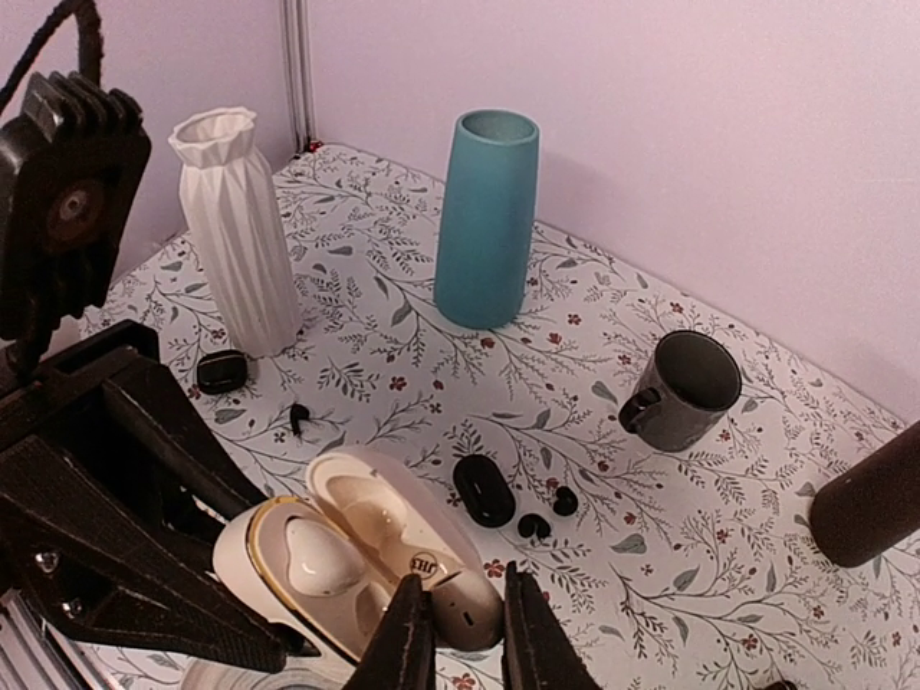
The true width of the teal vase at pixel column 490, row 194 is eight centimetres.
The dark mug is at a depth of thirty-nine centimetres.
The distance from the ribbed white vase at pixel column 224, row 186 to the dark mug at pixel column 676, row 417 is forty-one centimetres.
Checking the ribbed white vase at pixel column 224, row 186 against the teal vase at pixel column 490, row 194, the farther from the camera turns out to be the teal vase.
